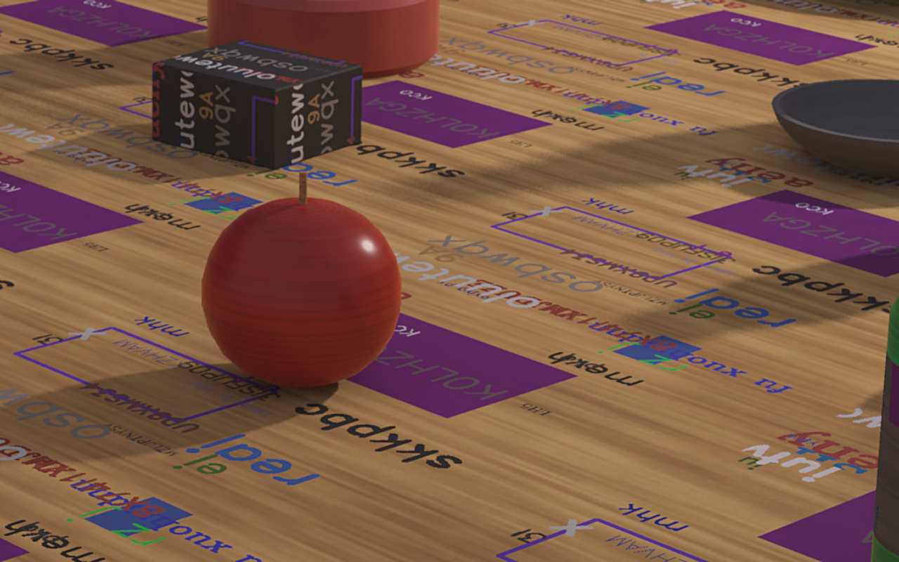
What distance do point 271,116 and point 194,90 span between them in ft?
0.130

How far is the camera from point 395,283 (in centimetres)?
95.2

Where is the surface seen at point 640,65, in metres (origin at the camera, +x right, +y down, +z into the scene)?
(0.085, -0.096, 1.371)

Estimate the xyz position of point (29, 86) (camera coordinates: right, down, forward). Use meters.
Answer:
(-0.178, -0.082, 1.307)

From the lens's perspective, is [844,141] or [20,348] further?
[844,141]

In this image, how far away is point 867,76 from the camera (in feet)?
4.471

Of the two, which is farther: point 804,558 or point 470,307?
point 470,307

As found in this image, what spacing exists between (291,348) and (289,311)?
12 mm

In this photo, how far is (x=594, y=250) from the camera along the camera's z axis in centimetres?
110.8

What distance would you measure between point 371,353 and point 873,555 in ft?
0.637

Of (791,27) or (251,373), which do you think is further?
(791,27)

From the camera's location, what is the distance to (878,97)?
4.153 ft

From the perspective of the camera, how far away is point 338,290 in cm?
93.3

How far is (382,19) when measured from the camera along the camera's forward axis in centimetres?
132.7

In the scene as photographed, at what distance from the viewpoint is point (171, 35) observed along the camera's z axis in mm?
1402

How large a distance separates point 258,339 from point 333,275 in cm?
3.0

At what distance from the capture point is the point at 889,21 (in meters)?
1.468
